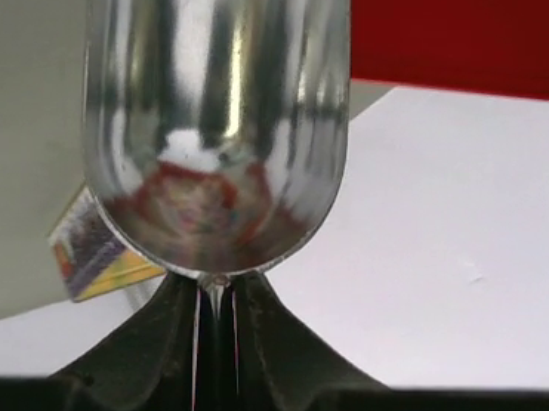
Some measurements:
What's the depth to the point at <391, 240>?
Approximately 53.7 centimeters
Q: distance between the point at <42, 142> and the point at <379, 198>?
Approximately 32.5 centimeters
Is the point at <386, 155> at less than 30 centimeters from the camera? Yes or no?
No
